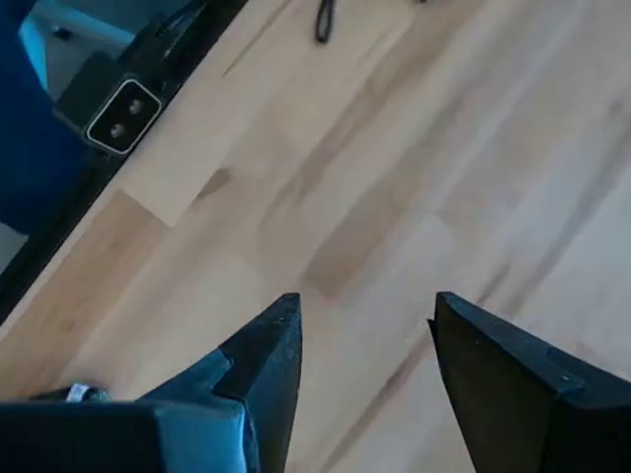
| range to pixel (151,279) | 29.0 centimeters |
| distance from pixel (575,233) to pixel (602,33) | 13.8 centimeters |
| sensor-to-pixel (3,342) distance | 29.3 centimeters |
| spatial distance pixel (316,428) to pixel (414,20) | 28.4 centimeters |
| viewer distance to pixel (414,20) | 28.5 centimeters |
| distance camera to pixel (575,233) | 28.0 centimeters |
